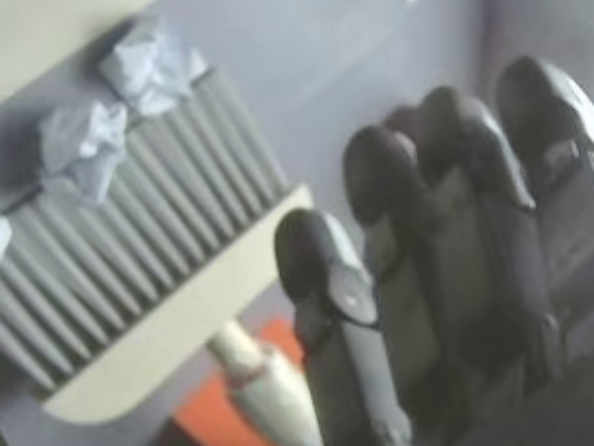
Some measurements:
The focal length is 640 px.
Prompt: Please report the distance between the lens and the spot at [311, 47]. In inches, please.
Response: 14.0 inches

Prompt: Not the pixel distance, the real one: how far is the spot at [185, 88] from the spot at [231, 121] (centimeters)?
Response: 3.9 centimeters

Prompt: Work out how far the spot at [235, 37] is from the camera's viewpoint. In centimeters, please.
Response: 31.8 centimeters

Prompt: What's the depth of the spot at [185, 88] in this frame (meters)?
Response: 0.295 meters

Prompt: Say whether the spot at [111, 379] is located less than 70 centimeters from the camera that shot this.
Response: yes

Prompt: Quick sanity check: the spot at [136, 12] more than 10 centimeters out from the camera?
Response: yes

